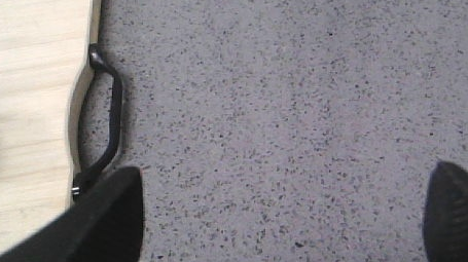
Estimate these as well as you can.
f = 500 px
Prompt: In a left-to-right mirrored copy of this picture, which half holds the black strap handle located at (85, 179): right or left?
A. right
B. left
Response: A

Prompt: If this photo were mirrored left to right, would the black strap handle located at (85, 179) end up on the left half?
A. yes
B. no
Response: B

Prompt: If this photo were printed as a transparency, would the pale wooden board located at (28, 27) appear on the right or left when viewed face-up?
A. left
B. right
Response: A

